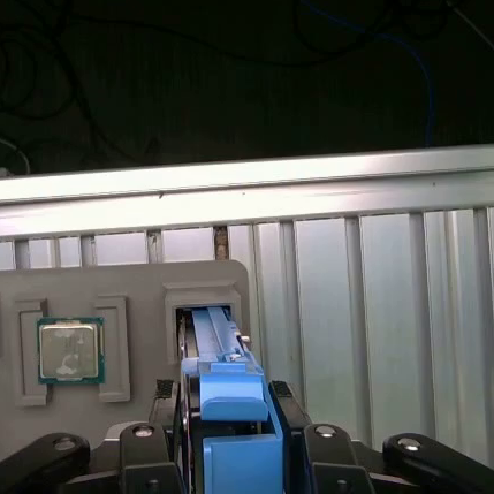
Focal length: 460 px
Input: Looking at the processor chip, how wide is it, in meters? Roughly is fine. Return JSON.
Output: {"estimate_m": 0.03}
